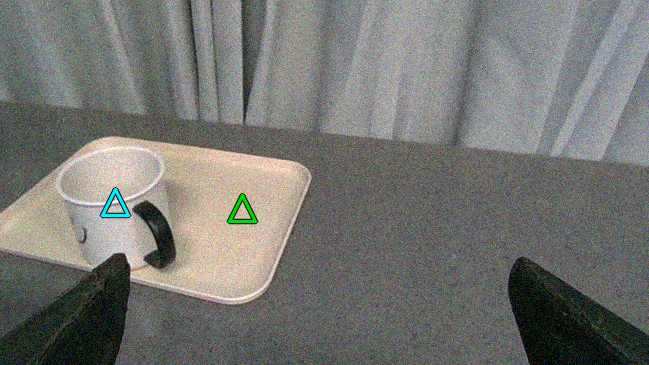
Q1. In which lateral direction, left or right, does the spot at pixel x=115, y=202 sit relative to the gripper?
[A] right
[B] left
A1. B

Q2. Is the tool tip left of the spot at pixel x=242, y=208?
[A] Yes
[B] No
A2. B

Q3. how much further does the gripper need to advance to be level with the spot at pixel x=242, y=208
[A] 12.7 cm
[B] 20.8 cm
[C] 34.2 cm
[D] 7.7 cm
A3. C

